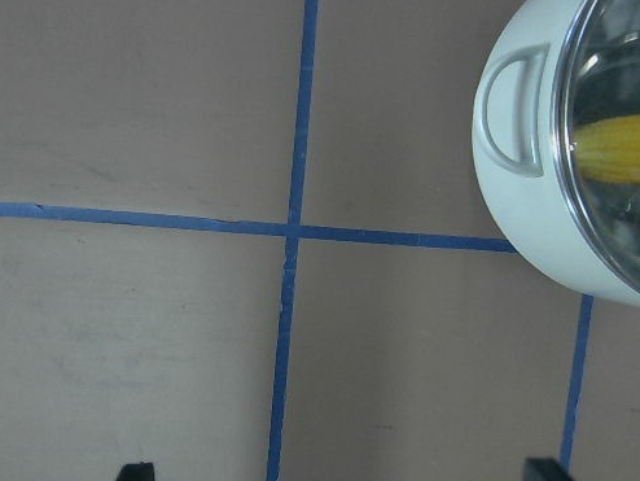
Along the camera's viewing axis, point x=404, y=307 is 0.47 m out.
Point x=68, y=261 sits 0.44 m from the camera.
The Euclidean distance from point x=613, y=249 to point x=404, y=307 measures 0.17 m.
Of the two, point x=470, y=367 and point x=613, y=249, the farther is point x=470, y=367.
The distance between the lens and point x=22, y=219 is 0.43 m.
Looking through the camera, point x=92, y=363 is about 0.45 m away.
